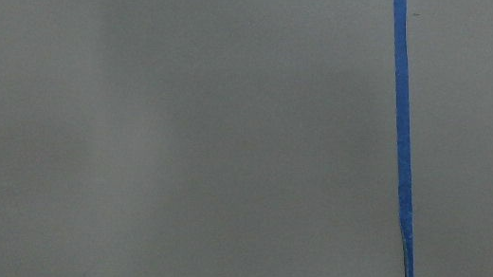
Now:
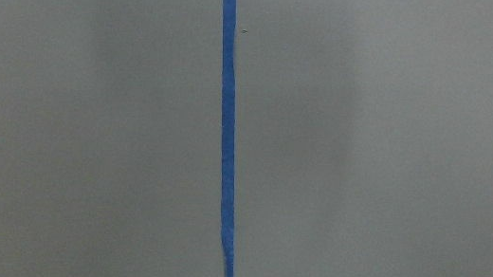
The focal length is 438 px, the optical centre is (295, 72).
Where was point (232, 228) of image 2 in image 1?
[409, 211]
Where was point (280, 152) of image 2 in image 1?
[455, 135]
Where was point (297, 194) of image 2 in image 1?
[474, 179]
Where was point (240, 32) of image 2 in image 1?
[411, 16]
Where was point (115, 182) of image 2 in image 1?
[292, 163]
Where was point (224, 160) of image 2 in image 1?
[399, 143]
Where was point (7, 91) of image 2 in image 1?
[188, 72]
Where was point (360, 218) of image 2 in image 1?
out of view
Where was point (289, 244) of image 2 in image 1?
[468, 229]
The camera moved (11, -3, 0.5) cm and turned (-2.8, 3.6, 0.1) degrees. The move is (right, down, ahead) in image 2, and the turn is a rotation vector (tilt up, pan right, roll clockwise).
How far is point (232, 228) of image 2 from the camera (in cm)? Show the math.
In image 1: (409, 211)
Lens distortion: small
Corrected for the turn = (409, 211) rotated by (2.8, -3.6, -0.1) degrees = (379, 186)
Parallax in x = 379 - 232 = 147 px
Pixels from centre = 379 - 295 = 84 px
Depth = (focal length * move right - pixels from centre * move ahead) / parallax = (438 * 11 - 84 * 0.5) / 147 = (4818 - 42) / 147 = 4776 / 147 = 32.5 cm
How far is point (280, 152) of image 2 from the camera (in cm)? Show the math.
In image 1: (455, 135)
Lens distortion: small
Corrected for the turn = (455, 135) rotated by (2.8, -3.6, -0.1) degrees = (424, 112)
Parallax in x = 424 - 280 = 144 px
Pixels from centre = 424 - 295 = 129 px
Depth = (focal length * move right - pixels from centre * move ahead) / parallax = (438 * 11 - 129 * 0.5) / 144 = (4818 - 64.5) / 144 = 4753.5 / 144 = 33.0 cm
